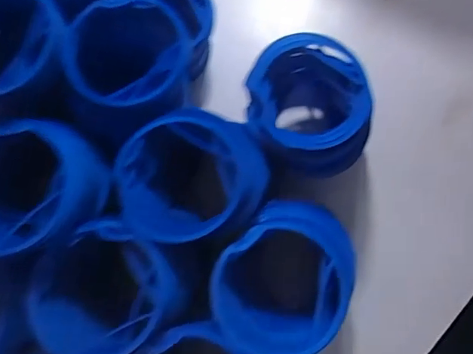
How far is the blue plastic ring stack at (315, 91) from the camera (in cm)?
44.1
